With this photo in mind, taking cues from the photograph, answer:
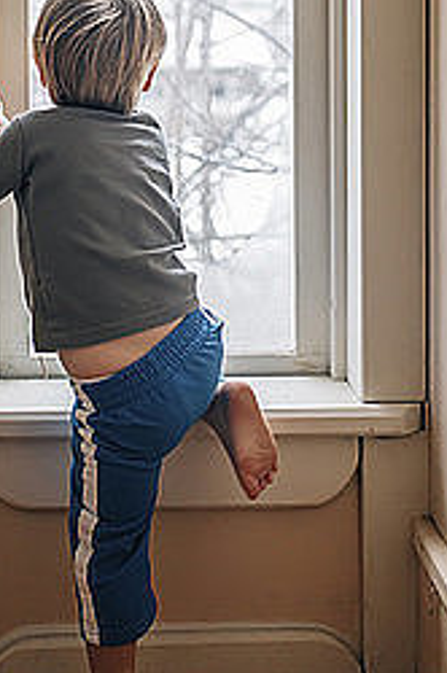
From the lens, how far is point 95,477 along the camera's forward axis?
2.28 meters

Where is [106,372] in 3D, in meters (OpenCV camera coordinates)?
(-0.16, 0.05, 2.26)

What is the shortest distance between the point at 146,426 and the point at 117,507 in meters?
0.12

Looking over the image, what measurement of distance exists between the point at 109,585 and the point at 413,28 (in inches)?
36.1

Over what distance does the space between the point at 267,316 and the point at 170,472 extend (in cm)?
32

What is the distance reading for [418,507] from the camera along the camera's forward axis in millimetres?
2489

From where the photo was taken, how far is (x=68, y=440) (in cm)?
243

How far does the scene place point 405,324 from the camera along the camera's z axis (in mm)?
2441

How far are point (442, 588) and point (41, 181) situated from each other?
78cm

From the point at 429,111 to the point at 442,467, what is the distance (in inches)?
20.4

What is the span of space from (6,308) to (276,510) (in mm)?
529

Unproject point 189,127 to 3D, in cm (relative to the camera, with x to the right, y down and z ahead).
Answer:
(-5, -33, 256)

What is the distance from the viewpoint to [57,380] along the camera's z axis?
2590 mm

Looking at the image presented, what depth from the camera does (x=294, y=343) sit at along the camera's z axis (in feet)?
8.61

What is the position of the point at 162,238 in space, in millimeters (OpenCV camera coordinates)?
(-85, -138, 2275)

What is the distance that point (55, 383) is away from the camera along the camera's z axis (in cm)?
257

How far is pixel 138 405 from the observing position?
225 centimetres

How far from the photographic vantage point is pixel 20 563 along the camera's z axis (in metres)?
2.50
